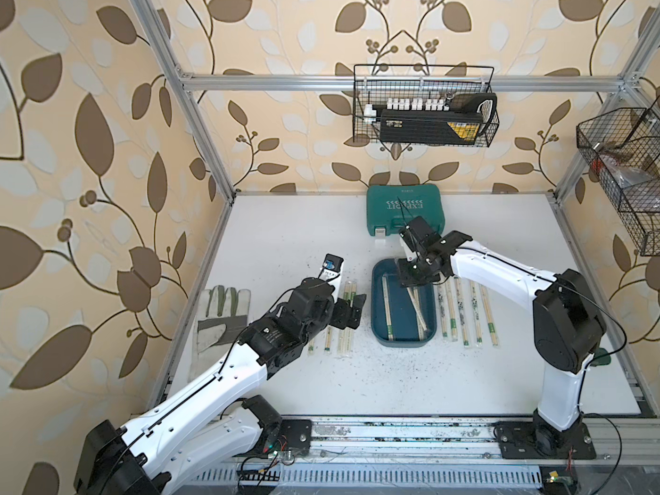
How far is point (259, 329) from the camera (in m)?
0.559
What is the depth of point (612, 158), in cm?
88.1
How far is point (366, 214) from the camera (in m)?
1.139
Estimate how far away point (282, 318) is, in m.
0.595
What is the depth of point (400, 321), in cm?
92.5
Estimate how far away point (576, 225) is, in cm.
119.7
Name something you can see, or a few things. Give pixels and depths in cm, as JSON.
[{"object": "wrapped chopsticks pair plain", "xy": [453, 309], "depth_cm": 95.2}, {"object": "wrapped chopsticks pair green band", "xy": [327, 349], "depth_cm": 88.5}, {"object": "wrapped chopsticks pair", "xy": [344, 320], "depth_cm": 69.3}, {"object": "plastic bag in basket", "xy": [643, 189], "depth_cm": 71.2}, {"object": "aluminium base rail", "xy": [482, 439], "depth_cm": 76.5}, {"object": "grey work glove", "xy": [224, 311], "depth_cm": 94.4}]
